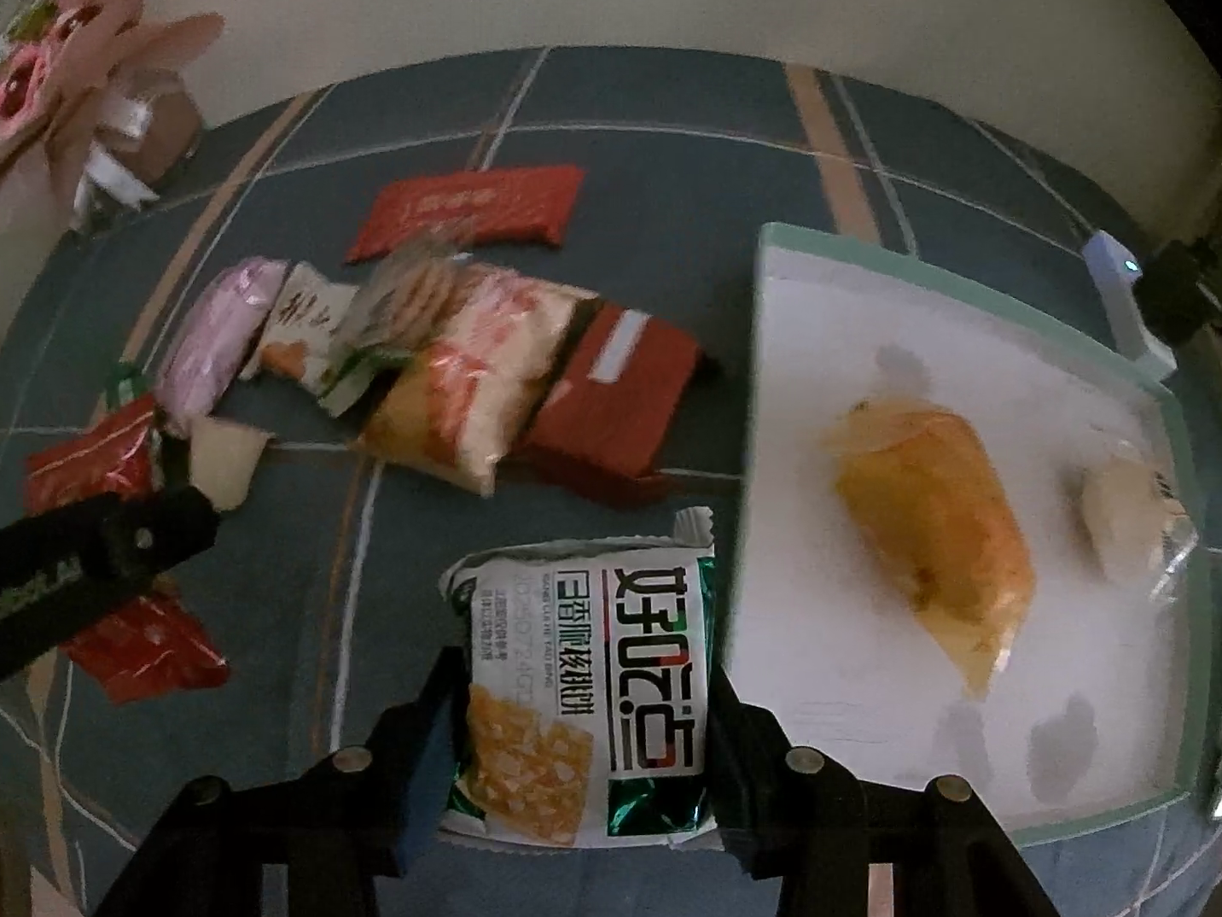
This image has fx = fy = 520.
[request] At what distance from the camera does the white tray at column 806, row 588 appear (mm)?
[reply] The depth is 170 mm.
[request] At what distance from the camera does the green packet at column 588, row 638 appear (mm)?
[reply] The depth is 98 mm.
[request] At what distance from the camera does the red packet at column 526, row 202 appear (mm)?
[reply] The depth is 225 mm.
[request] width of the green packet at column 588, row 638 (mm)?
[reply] Roughly 46 mm.
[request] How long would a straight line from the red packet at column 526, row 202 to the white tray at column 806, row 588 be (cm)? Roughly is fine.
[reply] Roughly 22 cm.
